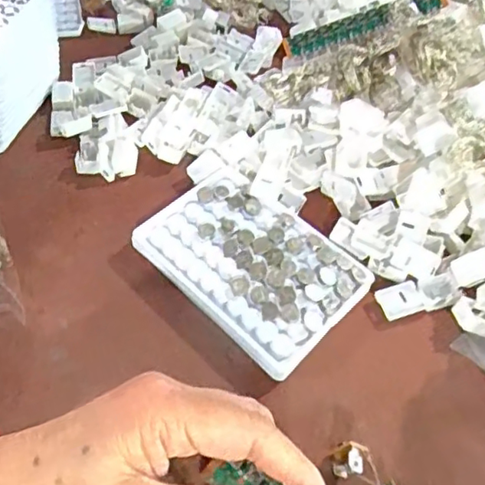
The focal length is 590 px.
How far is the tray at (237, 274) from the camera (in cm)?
38.8
